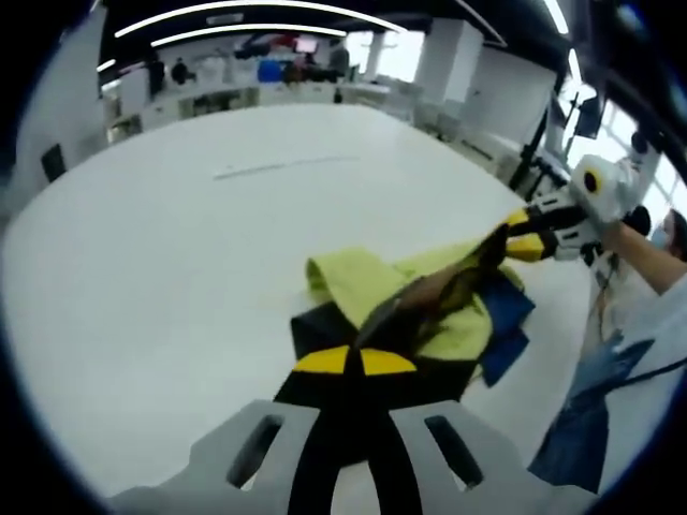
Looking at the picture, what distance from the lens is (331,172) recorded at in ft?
1.293

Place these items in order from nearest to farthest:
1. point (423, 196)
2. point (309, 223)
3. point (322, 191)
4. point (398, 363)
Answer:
point (398, 363) < point (309, 223) < point (322, 191) < point (423, 196)

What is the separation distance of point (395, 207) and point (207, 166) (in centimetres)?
35.9

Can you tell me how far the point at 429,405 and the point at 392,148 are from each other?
597mm

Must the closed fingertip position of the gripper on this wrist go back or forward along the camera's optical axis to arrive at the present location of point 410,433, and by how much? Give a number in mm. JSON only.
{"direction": "back", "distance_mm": 79}

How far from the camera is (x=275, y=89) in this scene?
5.440 feet

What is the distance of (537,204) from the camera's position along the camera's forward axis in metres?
0.197

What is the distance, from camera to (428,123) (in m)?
3.026

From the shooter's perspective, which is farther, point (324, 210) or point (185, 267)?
point (324, 210)

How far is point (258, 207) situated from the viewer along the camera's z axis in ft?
0.954

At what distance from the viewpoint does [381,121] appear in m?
0.775

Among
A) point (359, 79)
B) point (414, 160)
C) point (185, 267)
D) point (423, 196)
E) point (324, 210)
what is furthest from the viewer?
point (359, 79)

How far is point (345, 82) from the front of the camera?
2442 millimetres

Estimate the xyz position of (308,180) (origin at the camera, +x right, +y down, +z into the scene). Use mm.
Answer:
(-72, -118, 361)

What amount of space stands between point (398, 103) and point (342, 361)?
8.037 feet

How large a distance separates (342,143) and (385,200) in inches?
9.89

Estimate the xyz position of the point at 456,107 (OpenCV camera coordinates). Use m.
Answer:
(1.744, -2.406, 2.948)

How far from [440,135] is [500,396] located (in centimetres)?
362.2

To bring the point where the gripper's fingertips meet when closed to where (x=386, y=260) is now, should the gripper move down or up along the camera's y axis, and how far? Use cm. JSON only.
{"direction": "up", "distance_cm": 4.1}

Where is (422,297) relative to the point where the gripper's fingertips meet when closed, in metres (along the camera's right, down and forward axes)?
(0.049, -0.020, 0.021)

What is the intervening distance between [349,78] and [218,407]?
12.572 feet

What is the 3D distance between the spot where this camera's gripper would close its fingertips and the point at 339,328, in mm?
56

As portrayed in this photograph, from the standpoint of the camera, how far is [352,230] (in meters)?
0.290

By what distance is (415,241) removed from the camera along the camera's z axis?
0.296 meters

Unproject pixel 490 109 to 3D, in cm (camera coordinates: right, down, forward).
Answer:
(280.2, -289.1, 332.7)

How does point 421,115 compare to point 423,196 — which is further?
point 421,115
